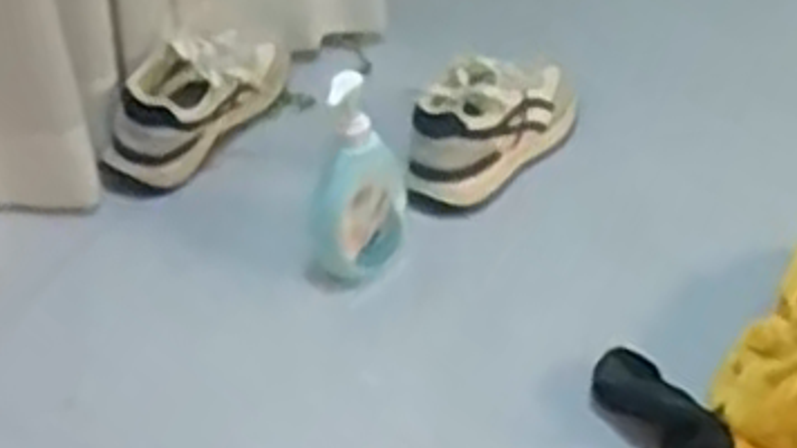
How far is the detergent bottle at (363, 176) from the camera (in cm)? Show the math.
Opposite edges: (364, 76), (338, 281)
True size parallel to the image plane ≈ 19.9 cm
Size in pixels = √((364 − 338)² + (281 − 76)²) = 207 px
Focal length ≈ 1380 px
Depth = focal length × true size / size in pixels = 1380 × 19.9 / 207 = 132.7 cm
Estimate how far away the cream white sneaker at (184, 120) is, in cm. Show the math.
Opposite edges: (118, 174), (270, 39)
True size parallel to the image plane ≈ 22.5 cm
Size in pixels = √((270 − 118)² + (174 − 39)²) = 203 px
Depth = focal length × true size / size in pixels = 1380 × 22.5 / 203 = 153.0 cm
